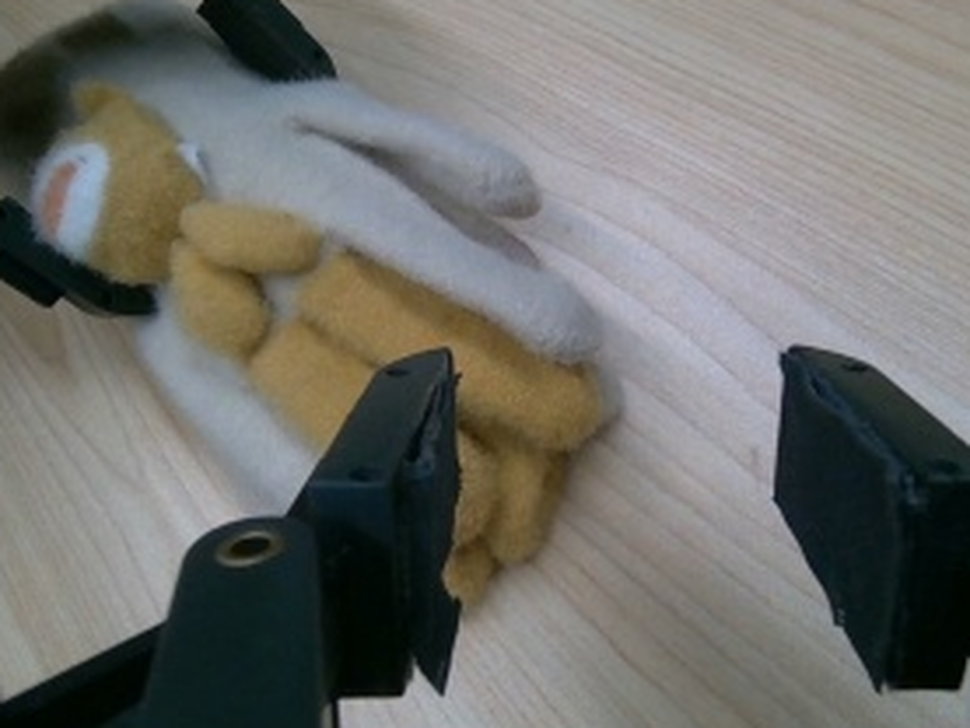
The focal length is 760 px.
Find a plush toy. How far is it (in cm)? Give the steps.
Location: (285, 201)
Edge pixels: (201, 426), (374, 102)
Size in pixels = sqrt((374 - 201)**2 + (426 - 102)**2) = 367 px
True size ~ 8.6 cm
Distance = focal length * true size / size in pixels = 760 * 8.6 / 367 = 17.8 cm
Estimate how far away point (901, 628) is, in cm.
7.2
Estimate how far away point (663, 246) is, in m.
0.188
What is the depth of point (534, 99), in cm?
22.1
